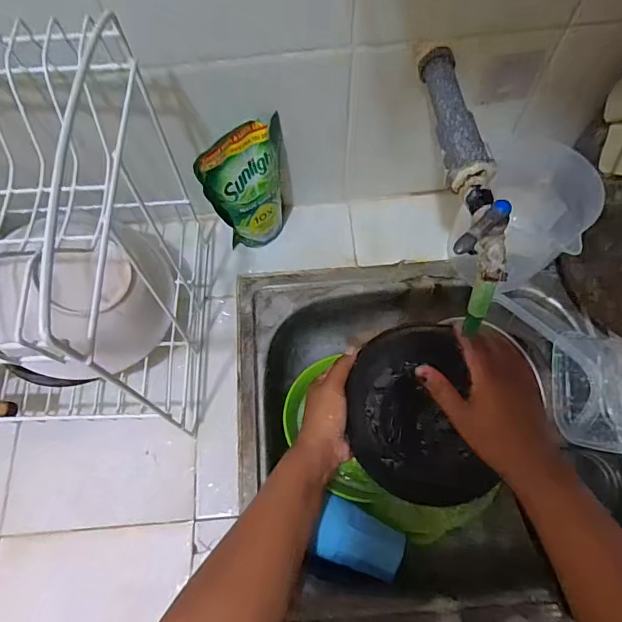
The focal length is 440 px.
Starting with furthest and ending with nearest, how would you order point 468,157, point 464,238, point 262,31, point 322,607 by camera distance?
point 262,31, point 322,607, point 468,157, point 464,238

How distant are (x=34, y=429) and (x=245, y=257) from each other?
0.31 meters

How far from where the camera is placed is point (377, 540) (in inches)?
18.52

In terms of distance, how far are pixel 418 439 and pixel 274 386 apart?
0.778 feet

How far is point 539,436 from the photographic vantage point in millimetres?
335

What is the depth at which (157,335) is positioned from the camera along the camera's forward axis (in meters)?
0.46

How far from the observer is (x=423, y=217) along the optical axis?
1.899 feet

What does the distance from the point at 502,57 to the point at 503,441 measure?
359 mm

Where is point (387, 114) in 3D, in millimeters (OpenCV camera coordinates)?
(83, -213, 476)

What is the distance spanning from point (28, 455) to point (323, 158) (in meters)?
0.49

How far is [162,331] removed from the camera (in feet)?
1.51

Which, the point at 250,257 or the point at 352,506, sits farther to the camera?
the point at 250,257

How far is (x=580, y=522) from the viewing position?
0.31 meters

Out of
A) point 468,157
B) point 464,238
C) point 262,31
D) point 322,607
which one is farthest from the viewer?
point 262,31

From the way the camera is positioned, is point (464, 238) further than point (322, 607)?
No

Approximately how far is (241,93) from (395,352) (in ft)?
1.20

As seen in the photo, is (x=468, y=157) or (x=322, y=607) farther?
(x=322, y=607)

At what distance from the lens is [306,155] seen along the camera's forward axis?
1.855ft

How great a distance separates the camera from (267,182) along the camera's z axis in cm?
48.0

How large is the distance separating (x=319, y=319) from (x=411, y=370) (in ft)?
0.69

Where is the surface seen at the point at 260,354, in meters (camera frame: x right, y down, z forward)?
(-0.059, 0.051, 0.518)

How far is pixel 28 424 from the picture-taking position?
47.8cm

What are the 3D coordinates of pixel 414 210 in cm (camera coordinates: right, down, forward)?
(13.8, -13.4, 58.5)
